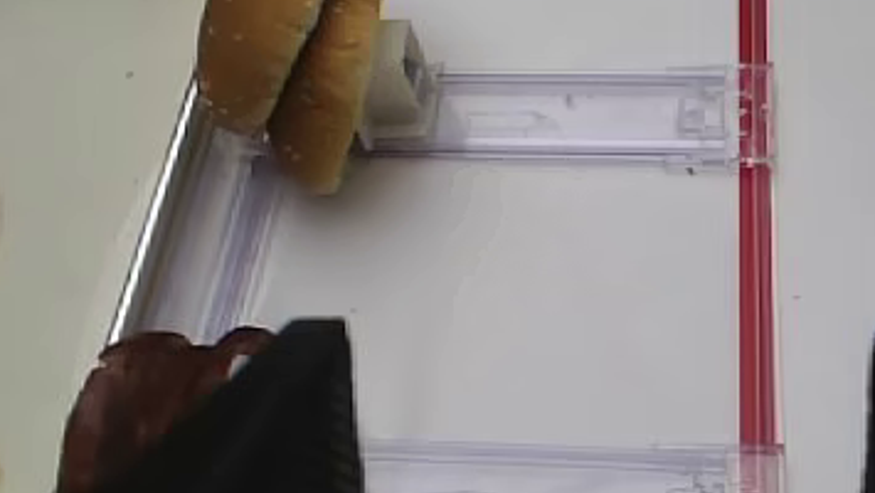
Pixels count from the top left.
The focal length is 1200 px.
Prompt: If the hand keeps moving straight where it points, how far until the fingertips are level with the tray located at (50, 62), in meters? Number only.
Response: 0.308

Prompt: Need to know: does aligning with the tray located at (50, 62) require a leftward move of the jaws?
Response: Yes.

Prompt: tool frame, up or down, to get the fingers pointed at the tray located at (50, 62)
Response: down

